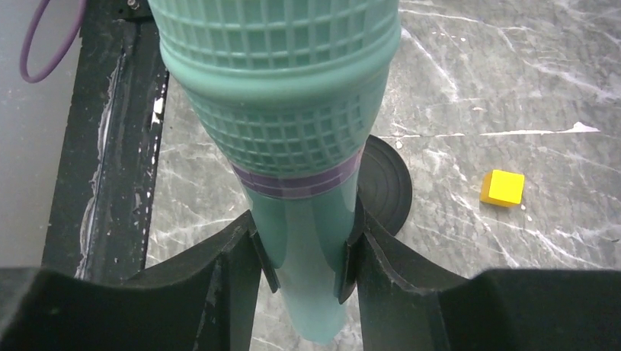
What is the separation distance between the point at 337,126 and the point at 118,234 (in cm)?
35.6

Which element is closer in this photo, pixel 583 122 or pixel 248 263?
pixel 248 263

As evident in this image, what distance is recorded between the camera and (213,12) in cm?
5.5

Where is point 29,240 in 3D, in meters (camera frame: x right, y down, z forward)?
(-0.307, 0.071, 0.367)

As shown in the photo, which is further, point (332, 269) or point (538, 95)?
point (538, 95)

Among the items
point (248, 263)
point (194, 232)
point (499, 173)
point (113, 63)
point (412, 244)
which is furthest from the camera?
point (113, 63)

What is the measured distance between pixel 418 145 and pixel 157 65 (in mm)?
308

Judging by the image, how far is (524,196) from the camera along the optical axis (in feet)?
0.938

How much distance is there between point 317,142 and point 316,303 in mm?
94

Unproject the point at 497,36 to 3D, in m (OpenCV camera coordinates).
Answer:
(0.187, -0.138, 0.320)

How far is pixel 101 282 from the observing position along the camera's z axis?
0.343 m

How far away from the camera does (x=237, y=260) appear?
0.100 metres

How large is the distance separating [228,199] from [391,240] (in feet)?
0.856

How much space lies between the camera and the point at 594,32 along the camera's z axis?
304mm

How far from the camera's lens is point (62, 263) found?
0.352 metres

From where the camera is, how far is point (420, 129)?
1.036 ft

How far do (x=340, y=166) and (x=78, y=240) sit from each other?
37.8 cm

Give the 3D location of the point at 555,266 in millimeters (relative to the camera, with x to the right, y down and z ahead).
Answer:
(207, 77, 271)

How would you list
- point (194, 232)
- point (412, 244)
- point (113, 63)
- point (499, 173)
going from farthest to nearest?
point (113, 63) → point (194, 232) → point (412, 244) → point (499, 173)

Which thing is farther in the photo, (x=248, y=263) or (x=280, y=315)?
(x=280, y=315)

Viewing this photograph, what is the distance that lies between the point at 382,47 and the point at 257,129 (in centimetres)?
3.0

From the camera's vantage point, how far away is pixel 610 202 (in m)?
0.272

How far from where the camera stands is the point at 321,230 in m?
0.103
